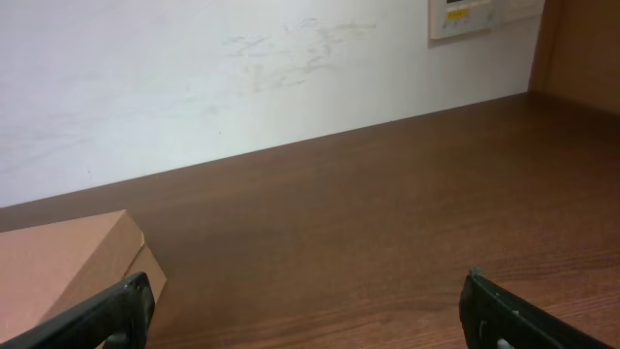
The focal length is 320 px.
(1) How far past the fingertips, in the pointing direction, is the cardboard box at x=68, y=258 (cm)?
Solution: 12
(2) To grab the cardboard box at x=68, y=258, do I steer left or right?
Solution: left
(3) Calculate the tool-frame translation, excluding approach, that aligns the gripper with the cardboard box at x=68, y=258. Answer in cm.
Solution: left by 19 and down by 9
